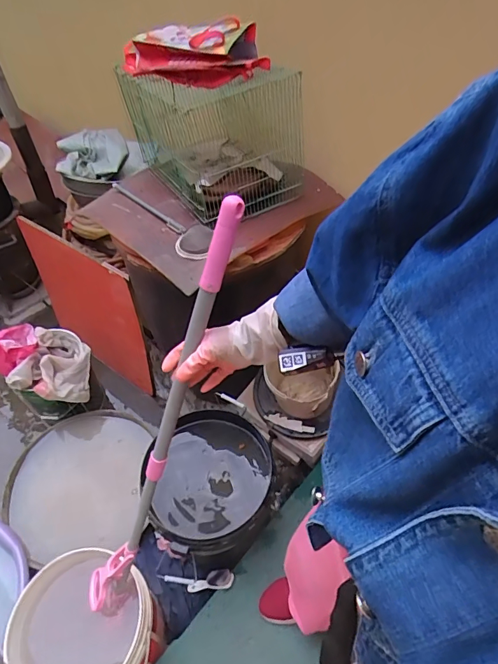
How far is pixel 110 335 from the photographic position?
5.830 ft

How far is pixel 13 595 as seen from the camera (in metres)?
1.415

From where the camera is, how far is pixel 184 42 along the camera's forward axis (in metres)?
1.091

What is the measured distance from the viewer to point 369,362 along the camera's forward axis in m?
0.270

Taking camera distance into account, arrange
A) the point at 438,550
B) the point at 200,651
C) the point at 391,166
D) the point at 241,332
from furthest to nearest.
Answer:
the point at 200,651 → the point at 241,332 → the point at 391,166 → the point at 438,550

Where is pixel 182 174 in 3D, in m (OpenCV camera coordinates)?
(-0.212, -0.503, 1.338)

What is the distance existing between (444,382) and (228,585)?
45.87 inches

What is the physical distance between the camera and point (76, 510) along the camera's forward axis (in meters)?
1.433

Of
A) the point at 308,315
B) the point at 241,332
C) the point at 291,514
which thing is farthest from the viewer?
the point at 291,514

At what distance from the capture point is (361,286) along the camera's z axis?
1.091ft

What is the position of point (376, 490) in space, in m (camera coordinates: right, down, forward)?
(0.073, 0.092, 0.242)

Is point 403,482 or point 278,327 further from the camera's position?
point 278,327

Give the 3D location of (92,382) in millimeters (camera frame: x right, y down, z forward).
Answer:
(-649, 210, 1739)

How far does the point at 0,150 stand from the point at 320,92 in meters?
1.570

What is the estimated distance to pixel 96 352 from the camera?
1.827 metres

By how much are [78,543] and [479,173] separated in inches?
61.29

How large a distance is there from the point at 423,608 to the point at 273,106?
3.798 ft

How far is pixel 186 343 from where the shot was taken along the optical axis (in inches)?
25.57

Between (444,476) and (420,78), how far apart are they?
1.585 meters

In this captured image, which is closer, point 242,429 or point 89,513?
point 242,429

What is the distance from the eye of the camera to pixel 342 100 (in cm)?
124.5

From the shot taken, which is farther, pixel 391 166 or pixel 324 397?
pixel 324 397

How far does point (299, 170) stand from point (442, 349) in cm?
118.5
